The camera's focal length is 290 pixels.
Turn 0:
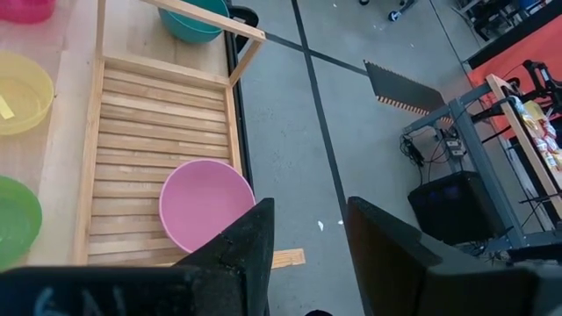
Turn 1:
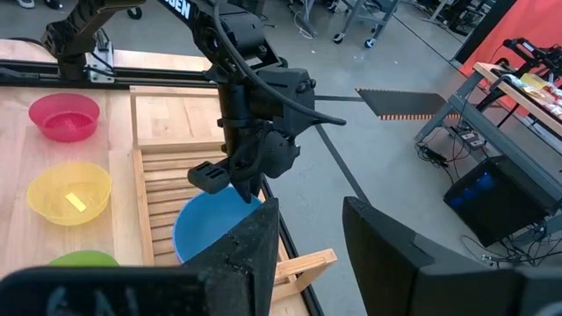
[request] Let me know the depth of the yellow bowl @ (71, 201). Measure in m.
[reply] ~0.51 metres
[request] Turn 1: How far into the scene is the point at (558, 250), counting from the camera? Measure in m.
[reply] ~2.15 metres
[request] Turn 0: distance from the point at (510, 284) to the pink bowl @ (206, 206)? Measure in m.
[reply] ~0.47 metres
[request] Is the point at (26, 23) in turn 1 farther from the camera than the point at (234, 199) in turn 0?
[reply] yes
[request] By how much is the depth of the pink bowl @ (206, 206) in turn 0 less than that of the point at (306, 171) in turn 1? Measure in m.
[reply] 1.53 metres
